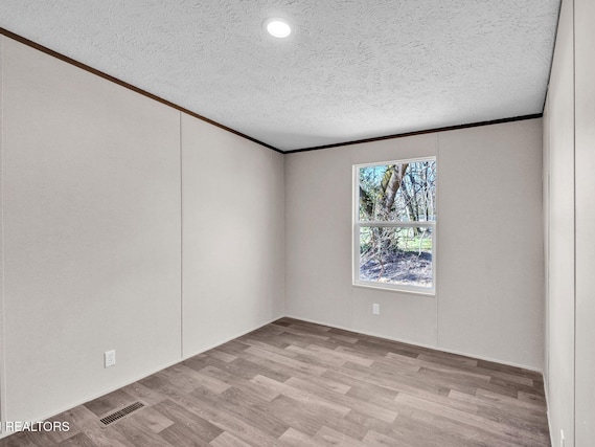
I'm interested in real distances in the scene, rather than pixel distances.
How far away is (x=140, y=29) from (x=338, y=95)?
1.47 m

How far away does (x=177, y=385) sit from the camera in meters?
2.61

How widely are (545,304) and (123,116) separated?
12.6 ft

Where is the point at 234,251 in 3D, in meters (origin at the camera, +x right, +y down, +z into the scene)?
(-0.74, 0.33, 3.69)

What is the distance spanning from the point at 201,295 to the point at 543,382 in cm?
324

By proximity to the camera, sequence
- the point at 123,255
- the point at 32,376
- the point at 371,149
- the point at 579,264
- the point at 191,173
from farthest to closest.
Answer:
the point at 371,149 > the point at 191,173 > the point at 123,255 > the point at 32,376 > the point at 579,264

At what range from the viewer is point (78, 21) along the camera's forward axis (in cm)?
179

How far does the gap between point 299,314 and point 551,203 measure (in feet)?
10.7

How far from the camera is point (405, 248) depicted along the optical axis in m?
3.63

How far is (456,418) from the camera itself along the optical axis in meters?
2.14

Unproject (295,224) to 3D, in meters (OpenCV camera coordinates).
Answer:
(-0.02, 0.02, 4.42)

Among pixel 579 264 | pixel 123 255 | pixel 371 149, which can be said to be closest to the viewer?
pixel 579 264

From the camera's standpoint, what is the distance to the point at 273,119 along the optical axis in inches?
127

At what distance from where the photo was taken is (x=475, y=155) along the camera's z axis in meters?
3.12

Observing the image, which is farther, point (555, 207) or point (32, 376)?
point (32, 376)

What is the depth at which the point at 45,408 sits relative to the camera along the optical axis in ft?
7.02

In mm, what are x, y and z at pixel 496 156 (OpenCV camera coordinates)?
(1982, -666, 3011)

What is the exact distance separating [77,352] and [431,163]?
3.67 meters

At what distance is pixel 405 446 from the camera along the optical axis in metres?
1.88

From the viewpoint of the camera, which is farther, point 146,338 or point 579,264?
point 146,338

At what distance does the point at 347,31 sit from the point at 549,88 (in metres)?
1.55

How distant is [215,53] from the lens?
2047mm

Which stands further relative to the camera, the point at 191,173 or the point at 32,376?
the point at 191,173
